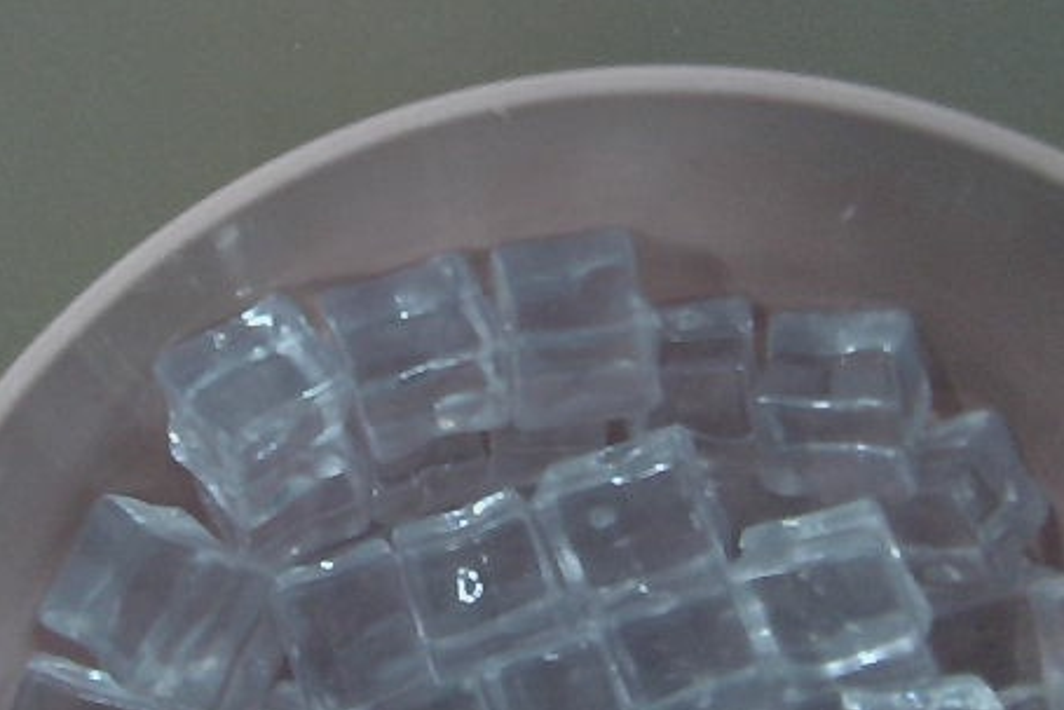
Judging by the image, how wide do you think the ice at (575, 312) is, in centimeters?
Answer: 2.3 cm
Looking at this photo, what's the depth of the ice at (575, 312), in centimeters?
Answer: 16.4 cm
